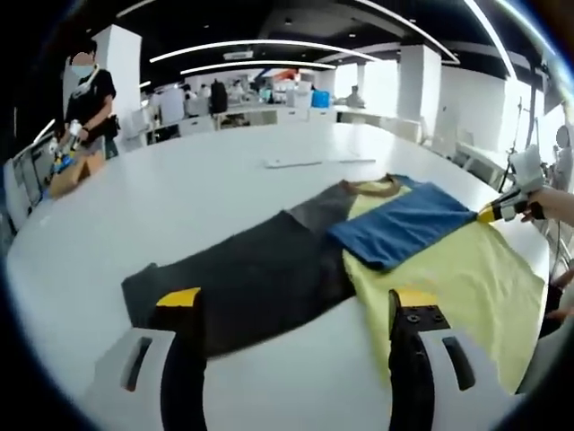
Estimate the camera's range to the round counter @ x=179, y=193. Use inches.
12 inches.
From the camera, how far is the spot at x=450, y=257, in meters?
0.18 meters.
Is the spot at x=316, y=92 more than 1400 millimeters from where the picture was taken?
Yes.
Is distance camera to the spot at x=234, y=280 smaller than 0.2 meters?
Yes.
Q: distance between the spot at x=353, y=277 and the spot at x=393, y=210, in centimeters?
15 centimeters.
